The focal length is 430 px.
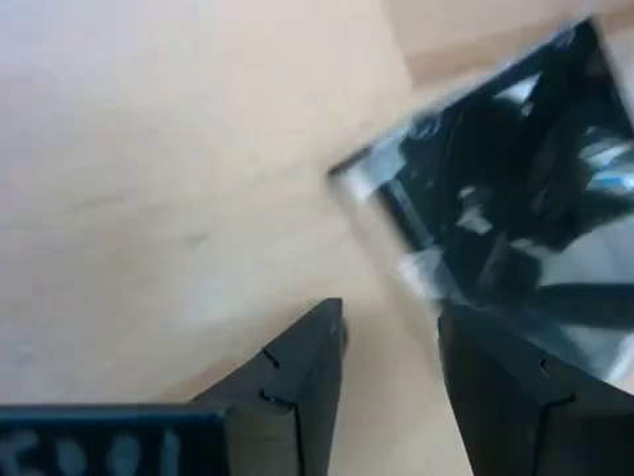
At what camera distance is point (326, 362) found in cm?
7.9

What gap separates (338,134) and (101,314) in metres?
0.079

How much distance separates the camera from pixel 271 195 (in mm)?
120

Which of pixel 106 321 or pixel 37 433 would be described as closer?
pixel 37 433

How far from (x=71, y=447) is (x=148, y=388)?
0.238 feet

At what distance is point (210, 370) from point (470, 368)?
65 mm

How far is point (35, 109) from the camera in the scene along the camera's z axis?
99 millimetres

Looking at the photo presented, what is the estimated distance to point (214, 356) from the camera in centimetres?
11.2

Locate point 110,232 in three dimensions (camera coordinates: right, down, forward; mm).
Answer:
(-48, -1, 104)

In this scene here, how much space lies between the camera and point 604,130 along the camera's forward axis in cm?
16.1

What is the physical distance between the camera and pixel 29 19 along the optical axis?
0.326ft

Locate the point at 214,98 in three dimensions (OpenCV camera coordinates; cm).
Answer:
(-2.7, -3.7, 11.5)

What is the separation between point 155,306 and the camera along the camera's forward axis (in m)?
0.106

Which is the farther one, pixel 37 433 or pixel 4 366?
pixel 4 366

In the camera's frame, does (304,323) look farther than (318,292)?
No

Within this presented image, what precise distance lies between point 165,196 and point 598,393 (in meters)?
0.099

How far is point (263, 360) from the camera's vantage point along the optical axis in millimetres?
72

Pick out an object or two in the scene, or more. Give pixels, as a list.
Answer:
- case (521, 225)
